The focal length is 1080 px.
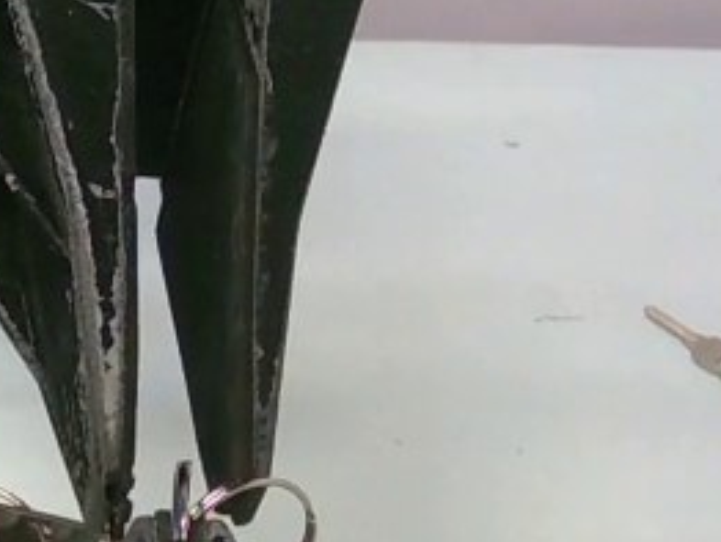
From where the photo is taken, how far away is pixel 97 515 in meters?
0.144

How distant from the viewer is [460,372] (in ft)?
1.740

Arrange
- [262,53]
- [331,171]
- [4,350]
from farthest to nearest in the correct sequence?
1. [331,171]
2. [4,350]
3. [262,53]

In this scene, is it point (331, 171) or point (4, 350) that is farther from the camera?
point (331, 171)

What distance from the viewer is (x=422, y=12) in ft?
2.559

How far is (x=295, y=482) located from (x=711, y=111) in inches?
15.87

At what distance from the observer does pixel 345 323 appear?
540mm

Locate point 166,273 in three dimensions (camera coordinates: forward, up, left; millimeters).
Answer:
(188, 0, 34)

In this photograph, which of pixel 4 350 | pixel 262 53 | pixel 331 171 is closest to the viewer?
pixel 262 53

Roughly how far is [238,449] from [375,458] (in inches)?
13.29

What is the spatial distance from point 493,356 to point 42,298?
0.404m

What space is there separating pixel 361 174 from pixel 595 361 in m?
0.168

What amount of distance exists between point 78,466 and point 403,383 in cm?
37.9

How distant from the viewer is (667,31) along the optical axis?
82.7 centimetres

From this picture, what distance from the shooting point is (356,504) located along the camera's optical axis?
46.4cm

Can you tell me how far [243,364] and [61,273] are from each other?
2.9 cm

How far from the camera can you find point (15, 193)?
166 millimetres

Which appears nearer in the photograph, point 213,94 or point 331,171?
point 213,94

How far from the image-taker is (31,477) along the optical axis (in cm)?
44.2

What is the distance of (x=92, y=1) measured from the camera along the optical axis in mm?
142

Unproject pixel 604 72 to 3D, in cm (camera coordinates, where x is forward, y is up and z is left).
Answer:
(74.0, 12.3, -15.1)

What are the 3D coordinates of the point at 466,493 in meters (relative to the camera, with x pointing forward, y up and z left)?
(0.479, -0.099, -0.046)
